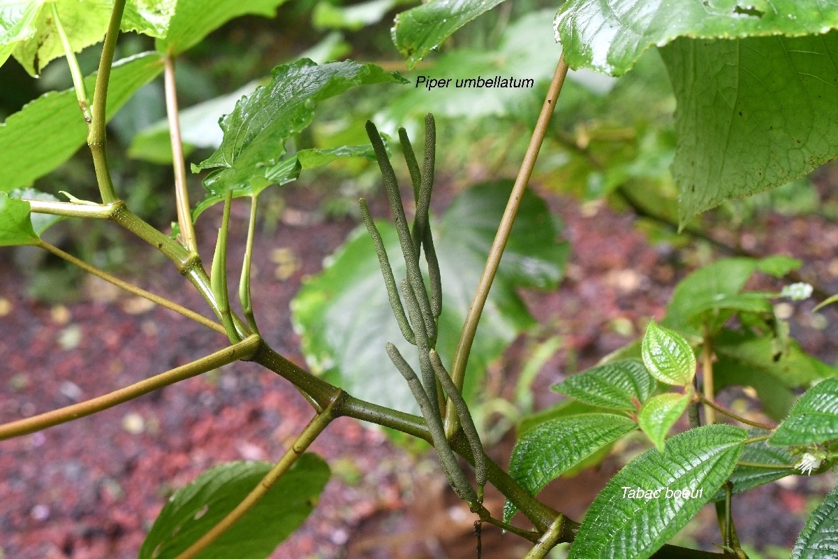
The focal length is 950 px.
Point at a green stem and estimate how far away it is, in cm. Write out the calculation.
Position in the image: (502, 240)
Edges: (445, 432), (562, 53)
Size in pixels = √((562 − 445)² + (432 − 53)²) = 397 px
Physical size ≈ 13.4 cm
Distance = focal length × physical size / size in pixels = 950 × 13.4 / 397 = 32.1 cm
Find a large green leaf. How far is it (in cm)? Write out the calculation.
Position in the image: (367, 312)
Edges: (306, 356), (558, 230)
Size in pixels = √((558 − 306)² + (356 − 230)²) = 282 px
Physical size ≈ 19.7 cm
Distance = focal length × physical size / size in pixels = 950 × 19.7 / 282 = 66.4 cm
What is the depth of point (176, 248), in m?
0.311
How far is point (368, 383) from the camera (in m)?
0.614
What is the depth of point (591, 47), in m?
0.292
